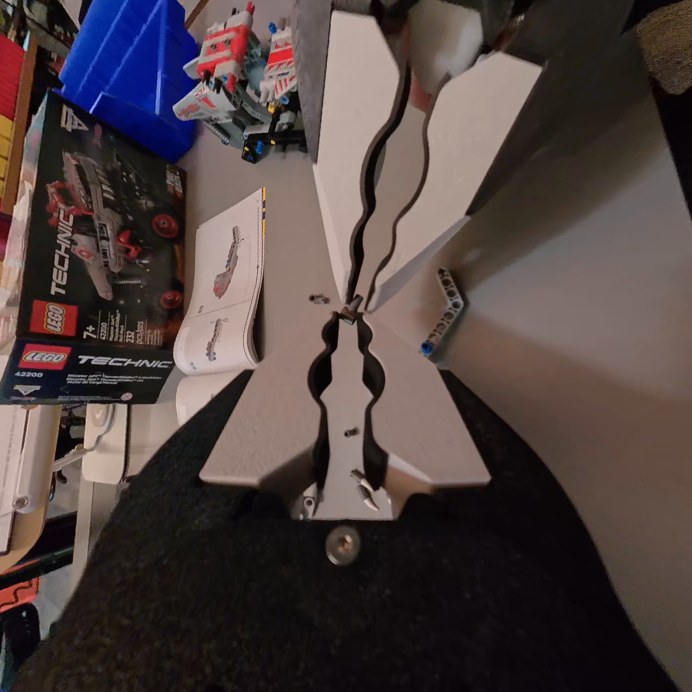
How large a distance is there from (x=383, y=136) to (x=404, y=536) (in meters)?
0.12

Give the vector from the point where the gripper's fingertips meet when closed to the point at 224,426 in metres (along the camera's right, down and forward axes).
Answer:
(-0.032, 0.036, -0.076)

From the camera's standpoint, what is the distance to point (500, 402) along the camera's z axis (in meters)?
0.16

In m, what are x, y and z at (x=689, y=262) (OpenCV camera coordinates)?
(0.153, -0.037, 0.129)

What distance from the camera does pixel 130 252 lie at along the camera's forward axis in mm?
332

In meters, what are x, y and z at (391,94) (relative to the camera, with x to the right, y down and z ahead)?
(0.015, -0.081, 0.094)

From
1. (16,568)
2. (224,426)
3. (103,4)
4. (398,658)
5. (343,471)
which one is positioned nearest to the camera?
(398,658)

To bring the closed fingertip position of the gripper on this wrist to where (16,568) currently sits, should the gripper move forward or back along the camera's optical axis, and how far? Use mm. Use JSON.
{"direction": "forward", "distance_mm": 1169}

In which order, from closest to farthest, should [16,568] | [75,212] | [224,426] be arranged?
[224,426] < [75,212] < [16,568]

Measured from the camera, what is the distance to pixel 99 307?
0.30m

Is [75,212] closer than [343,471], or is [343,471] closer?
[343,471]

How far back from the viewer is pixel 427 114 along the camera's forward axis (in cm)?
9.4

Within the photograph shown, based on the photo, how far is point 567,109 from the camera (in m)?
0.08

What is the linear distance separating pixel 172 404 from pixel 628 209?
0.44 meters

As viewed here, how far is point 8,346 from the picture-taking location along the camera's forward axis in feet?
0.88

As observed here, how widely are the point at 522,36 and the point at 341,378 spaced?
0.19 metres

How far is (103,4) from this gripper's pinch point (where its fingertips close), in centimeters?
62.6

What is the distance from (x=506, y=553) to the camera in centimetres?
4.9

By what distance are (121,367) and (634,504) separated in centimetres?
43.1

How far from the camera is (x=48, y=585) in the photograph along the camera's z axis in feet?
8.02

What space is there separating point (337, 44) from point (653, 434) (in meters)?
0.20

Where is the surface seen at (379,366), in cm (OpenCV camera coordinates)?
(1.1, 0.7, 9.9)

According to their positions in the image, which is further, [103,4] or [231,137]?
[103,4]

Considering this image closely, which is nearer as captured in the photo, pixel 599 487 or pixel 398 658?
pixel 398 658

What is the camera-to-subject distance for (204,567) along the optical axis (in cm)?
4.7

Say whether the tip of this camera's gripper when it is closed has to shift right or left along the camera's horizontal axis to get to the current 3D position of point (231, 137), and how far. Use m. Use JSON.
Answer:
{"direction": "left", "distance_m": 0.117}

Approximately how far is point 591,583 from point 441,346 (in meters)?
0.14
